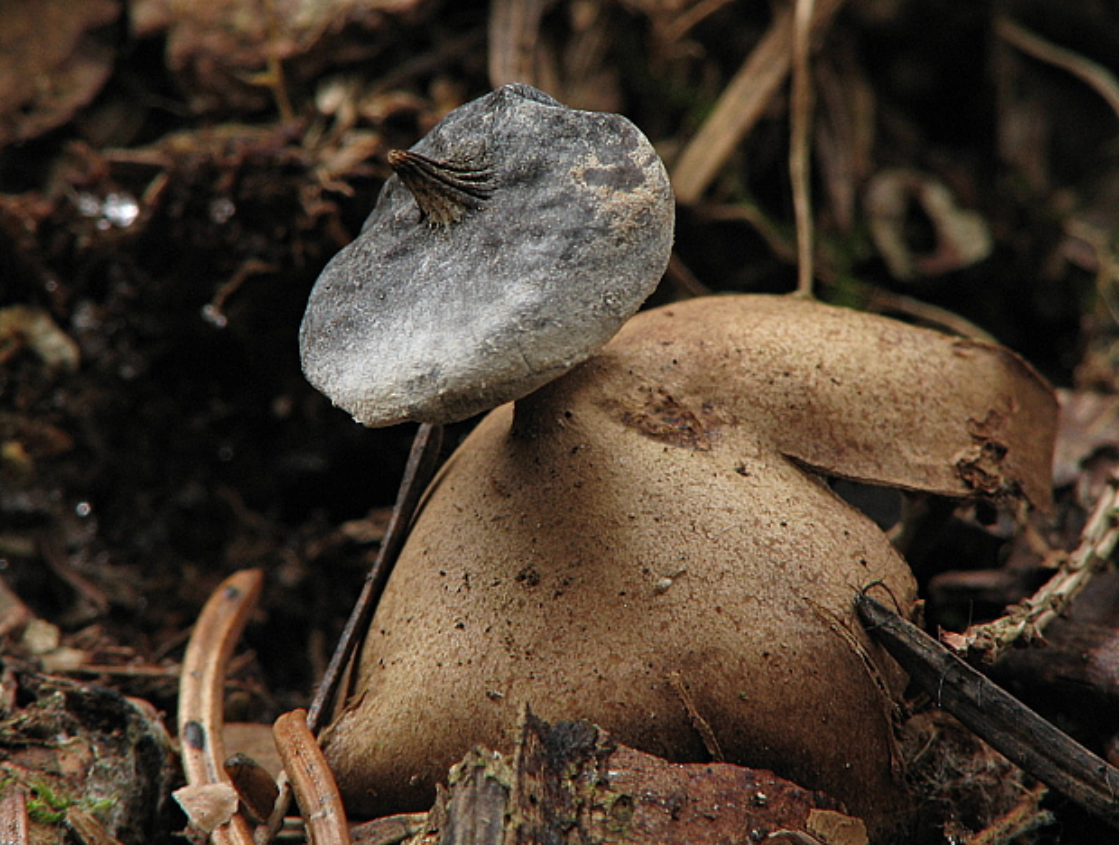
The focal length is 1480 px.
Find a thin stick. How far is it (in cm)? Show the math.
Position in the image: (379, 567)
Edges: (311, 730), (437, 427)
Span in the image = √((437 - 311)² + (730 - 427)²) = 328 px
Actual span ≈ 1.1 cm
Distance from the camera = focal length · actual span / span in the image = 1480 · 1.1 / 328 = 5.0 cm
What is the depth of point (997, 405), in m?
0.049
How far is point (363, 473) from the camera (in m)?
0.066
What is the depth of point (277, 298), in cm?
6.4
